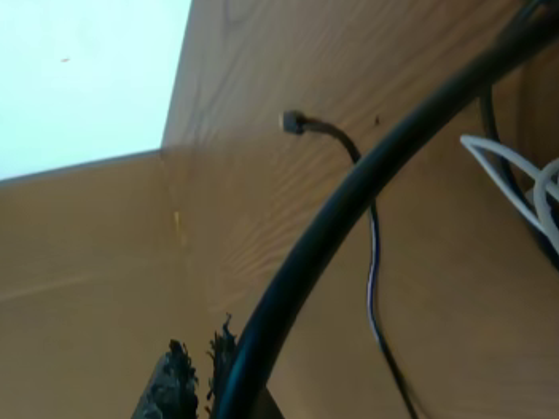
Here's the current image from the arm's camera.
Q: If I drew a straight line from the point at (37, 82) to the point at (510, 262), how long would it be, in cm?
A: 64.5 centimetres
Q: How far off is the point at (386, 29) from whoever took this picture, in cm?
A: 31.7 centimetres
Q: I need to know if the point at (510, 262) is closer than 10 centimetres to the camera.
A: no
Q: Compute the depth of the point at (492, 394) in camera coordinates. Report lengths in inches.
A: 12.1 inches
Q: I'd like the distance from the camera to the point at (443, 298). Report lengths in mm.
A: 326 millimetres
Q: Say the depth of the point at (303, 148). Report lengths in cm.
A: 44.7 centimetres
